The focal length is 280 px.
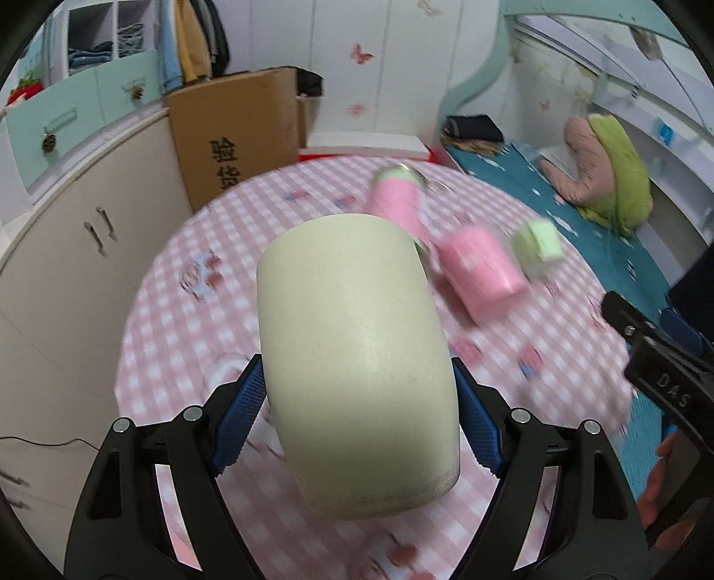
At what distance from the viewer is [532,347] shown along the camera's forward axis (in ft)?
0.675

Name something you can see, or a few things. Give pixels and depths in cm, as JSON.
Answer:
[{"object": "checked table", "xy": [178, 312], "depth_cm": 21.1}, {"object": "cream cup", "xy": [357, 357], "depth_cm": 7.8}]

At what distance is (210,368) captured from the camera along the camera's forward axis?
18.2 cm

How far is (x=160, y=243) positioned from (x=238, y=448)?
1.051m

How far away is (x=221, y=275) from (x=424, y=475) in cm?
24.3

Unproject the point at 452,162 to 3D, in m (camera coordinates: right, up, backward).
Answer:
(0.488, 0.641, -1.243)

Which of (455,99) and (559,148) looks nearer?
(559,148)

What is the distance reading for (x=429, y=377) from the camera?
0.081 meters

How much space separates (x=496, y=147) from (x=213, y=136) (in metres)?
1.401

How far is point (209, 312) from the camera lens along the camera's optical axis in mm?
215

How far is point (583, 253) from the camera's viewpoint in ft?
2.573

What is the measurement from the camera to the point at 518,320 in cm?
22.6

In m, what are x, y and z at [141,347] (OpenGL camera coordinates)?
(-0.191, -0.053, -0.183)

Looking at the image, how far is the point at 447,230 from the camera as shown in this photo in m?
0.309

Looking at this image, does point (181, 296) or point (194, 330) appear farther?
point (181, 296)

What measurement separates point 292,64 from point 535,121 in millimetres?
1562

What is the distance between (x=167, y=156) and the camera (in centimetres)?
76.7
